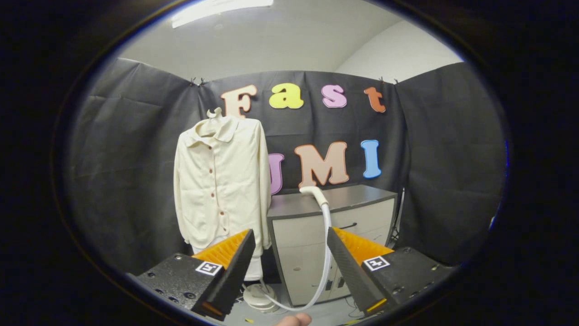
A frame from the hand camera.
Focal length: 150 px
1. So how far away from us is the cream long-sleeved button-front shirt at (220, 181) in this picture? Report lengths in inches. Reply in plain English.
The distance from the camera to the cream long-sleeved button-front shirt at (220, 181) is 19.6 in.
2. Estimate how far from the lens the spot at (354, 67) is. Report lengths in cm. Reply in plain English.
Looking through the camera, the spot at (354, 67) is about 133.9 cm away.
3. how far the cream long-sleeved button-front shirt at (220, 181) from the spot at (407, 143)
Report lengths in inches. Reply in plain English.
The estimated distance from the spot at (407, 143) to the cream long-sleeved button-front shirt at (220, 181) is 49.8 in.
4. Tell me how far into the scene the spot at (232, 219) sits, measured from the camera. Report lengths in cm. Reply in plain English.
In this image, the depth of the spot at (232, 219) is roughly 47.7 cm.
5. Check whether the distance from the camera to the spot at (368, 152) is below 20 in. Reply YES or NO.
NO
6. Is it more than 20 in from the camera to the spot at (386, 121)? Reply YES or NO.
YES
